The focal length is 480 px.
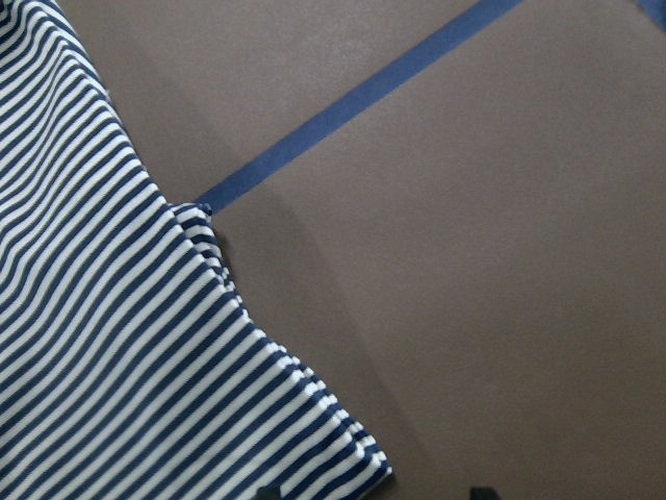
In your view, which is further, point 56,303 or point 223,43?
point 223,43

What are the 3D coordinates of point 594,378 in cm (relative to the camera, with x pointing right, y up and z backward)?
(8.5, -4.3, -15.8)

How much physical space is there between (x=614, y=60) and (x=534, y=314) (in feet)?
0.319

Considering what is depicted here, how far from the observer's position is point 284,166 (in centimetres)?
18.9

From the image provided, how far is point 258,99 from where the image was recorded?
0.643 feet

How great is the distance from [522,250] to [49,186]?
0.179 m

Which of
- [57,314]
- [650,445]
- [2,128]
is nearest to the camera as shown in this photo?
[650,445]

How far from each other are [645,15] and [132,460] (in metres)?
0.242

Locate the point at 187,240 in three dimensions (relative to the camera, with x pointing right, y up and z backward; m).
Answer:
(-0.051, 0.003, -0.166)

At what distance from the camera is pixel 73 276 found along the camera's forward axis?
0.572 feet

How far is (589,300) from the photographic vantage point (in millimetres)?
162

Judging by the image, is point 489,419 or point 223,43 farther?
point 223,43

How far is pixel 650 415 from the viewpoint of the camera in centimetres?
15.3

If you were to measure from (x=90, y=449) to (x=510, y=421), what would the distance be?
144 mm

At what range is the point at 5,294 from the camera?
0.184m

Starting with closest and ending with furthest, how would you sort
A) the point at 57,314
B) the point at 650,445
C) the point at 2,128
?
the point at 650,445 → the point at 57,314 → the point at 2,128

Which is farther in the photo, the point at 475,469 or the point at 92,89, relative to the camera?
the point at 92,89

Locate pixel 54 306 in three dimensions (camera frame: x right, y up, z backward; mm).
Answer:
(-103, -22, -177)

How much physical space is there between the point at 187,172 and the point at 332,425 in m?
0.113

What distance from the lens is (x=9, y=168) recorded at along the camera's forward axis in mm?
197

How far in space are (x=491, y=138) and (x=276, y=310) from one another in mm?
102

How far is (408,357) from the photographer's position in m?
0.169

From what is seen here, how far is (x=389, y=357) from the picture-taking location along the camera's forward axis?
0.170 meters
